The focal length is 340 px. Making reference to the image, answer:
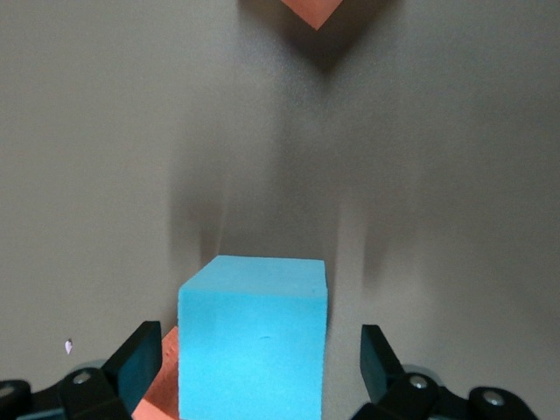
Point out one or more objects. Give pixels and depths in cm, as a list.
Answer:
- light blue block (254,342): 13.8 cm

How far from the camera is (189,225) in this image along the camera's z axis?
198mm

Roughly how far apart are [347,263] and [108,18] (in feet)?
0.63

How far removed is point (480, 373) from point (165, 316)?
186 millimetres

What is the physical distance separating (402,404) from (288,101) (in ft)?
0.49

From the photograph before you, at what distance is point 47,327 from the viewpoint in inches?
8.48

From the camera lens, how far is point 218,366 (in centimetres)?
14.1

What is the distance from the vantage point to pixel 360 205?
0.611ft

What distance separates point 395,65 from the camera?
0.578ft

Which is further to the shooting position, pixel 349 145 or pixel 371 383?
pixel 349 145

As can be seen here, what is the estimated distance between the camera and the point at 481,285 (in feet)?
0.60

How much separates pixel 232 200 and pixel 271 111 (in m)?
0.05

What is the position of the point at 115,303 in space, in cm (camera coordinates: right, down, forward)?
(-10.4, 5.5, 20.9)

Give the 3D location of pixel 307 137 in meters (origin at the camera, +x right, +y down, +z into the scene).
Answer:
(0.014, -0.041, 0.185)

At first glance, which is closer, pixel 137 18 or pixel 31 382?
pixel 137 18

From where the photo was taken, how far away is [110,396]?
0.09 m

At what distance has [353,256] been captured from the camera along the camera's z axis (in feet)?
0.62
